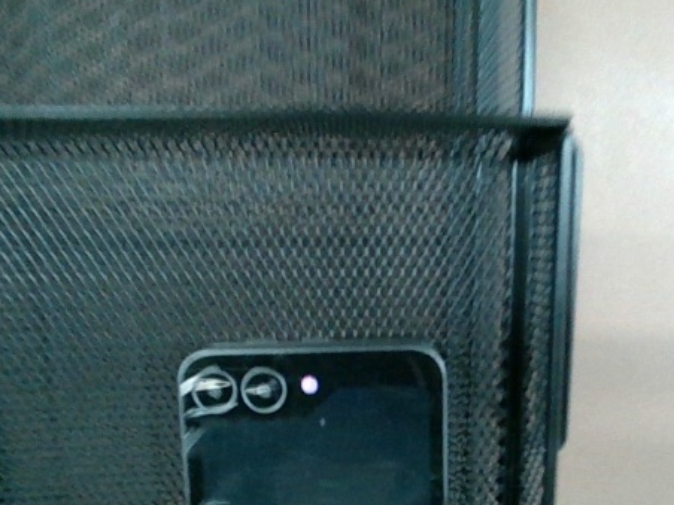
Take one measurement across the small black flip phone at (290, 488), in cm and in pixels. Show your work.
Physical size ≈ 7.0 cm
Edge pixels: (186, 491), (443, 484)
Size in pixels = sqrt((443 - 186)^2 + (491 - 484)^2) = 257 px
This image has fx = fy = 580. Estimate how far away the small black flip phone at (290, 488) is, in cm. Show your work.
Depth = focal length * physical size / size in pixels = 580 * 7.0 / 257 = 15.8 cm
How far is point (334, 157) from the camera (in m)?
0.156
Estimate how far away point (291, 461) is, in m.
0.156
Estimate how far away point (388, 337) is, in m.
0.293
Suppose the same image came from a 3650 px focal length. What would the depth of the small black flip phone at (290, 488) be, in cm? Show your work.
Depth = focal length * physical size / size in pixels = 3650 * 7.0 / 257 = 99.4 cm
